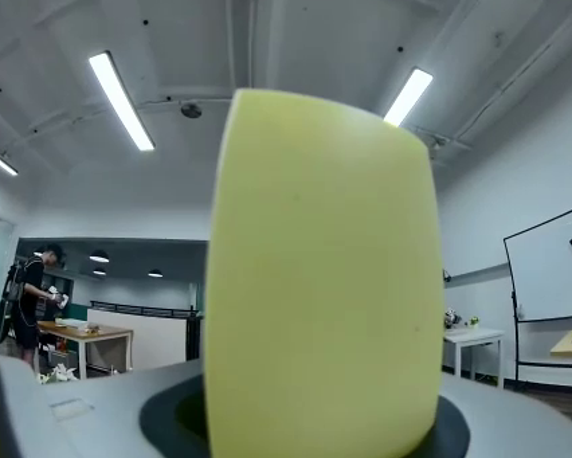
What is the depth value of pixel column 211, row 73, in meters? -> Roughly 2.032 m.
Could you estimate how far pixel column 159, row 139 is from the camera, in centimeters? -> Roughly 286.3 cm.
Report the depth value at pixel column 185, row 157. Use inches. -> Roughly 128.6 in.
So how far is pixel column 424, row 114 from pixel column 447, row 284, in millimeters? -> Roughly 2287 mm.
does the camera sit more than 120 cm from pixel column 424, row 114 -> Yes.
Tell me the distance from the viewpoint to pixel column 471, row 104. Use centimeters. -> Roughly 161.5 cm.
